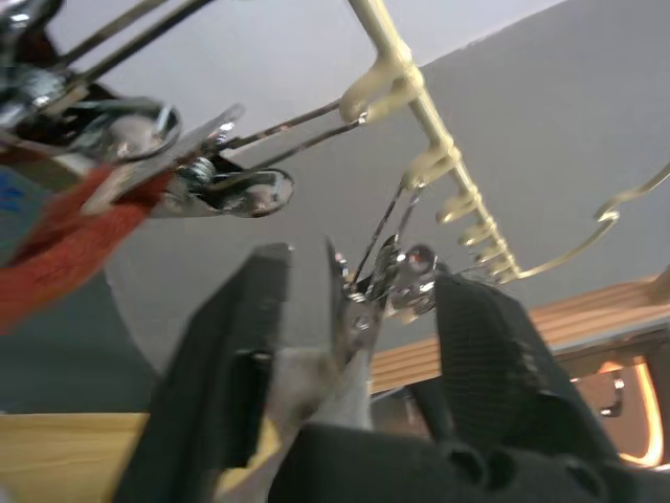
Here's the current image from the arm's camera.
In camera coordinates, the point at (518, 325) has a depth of 3.1 in.
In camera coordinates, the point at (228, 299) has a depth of 3.0 in.
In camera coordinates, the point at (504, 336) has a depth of 3.0 in.
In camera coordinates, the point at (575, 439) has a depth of 2.4 in.
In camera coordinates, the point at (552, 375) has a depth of 2.7 in.
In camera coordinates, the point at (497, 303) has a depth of 3.3 in.
